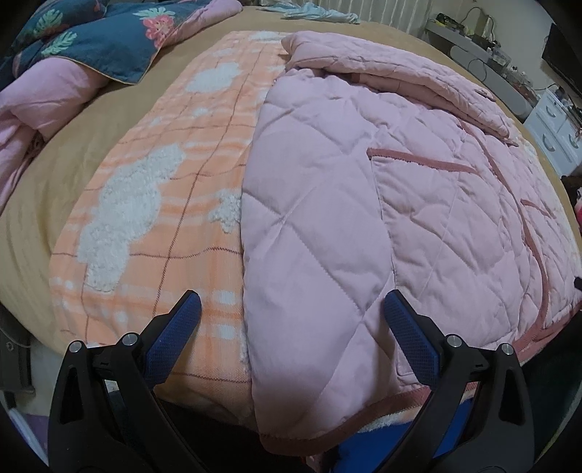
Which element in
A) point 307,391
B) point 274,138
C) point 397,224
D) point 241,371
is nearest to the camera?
point 307,391

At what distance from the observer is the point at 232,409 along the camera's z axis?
0.295ft

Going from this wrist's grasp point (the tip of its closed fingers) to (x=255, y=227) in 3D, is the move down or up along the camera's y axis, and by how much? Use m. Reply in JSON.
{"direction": "up", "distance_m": 0.037}

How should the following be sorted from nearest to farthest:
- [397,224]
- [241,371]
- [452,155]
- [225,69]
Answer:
1. [241,371]
2. [397,224]
3. [452,155]
4. [225,69]

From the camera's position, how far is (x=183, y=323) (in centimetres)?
9.0

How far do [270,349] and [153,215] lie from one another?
5.26 inches

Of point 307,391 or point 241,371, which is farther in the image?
point 241,371

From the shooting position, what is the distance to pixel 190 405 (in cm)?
8.8

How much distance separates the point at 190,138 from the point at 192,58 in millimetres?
370

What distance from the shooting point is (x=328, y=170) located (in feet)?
0.453

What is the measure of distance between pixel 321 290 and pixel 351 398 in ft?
0.186

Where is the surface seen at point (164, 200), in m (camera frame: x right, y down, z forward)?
(-0.102, -0.025, 0.160)

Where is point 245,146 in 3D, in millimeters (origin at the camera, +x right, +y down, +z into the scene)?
(-42, -80, 196)

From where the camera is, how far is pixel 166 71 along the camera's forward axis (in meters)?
0.337

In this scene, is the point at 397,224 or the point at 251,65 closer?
the point at 397,224

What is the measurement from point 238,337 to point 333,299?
0.055 meters

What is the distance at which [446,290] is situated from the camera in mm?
110

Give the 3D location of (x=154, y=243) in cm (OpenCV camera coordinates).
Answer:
(-9.7, 0.9, 14.0)

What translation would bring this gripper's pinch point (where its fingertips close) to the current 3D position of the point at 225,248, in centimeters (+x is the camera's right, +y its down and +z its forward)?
(-4.0, -2.4, 0.5)

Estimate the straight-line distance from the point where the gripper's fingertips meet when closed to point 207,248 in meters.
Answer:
0.059

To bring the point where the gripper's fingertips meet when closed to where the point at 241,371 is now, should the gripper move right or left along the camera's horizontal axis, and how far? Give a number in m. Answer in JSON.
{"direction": "left", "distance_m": 0.025}

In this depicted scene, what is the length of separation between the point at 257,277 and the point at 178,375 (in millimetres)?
74

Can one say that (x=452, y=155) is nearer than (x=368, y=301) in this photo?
No

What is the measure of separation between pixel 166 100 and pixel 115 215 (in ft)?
0.724

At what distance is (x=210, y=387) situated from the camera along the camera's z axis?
0.303 ft

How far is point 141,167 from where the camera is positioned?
7.08 inches

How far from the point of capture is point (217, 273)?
12.9 cm
